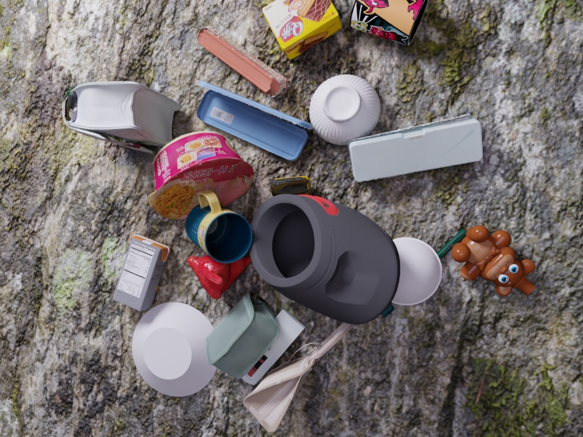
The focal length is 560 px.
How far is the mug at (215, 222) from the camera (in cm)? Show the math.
Edge pixels: (192, 209), (247, 253)
Actual size ≈ 11.7 cm
Size in pixels = √((247 − 192)² + (253 − 209)²) = 70 px
Distance = focal length × actual size ÷ size in pixels = 560 × 11.7 ÷ 70 = 93.6 cm
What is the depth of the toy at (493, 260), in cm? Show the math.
Edge pixels: (451, 249), (534, 286)
Actual size ≈ 13.8 cm
Size in pixels = √((534 − 451)² + (286 − 249)²) = 91 px
Distance = focal length × actual size ÷ size in pixels = 560 × 13.8 ÷ 91 = 84.9 cm
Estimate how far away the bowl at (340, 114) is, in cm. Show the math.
Edge pixels: (309, 109), (380, 109)
Actual size ≈ 11.8 cm
Size in pixels = 380 − 309 = 71 px
Distance = focal length × actual size ÷ size in pixels = 560 × 11.8 ÷ 71 = 93.1 cm
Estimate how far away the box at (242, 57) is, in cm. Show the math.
Edge pixels: (197, 32), (283, 90)
Actual size ≈ 18.4 cm
Size in pixels = √((283 − 197)² + (90 − 32)²) = 104 px
Distance = focal length × actual size ÷ size in pixels = 560 × 18.4 ÷ 104 = 99.1 cm
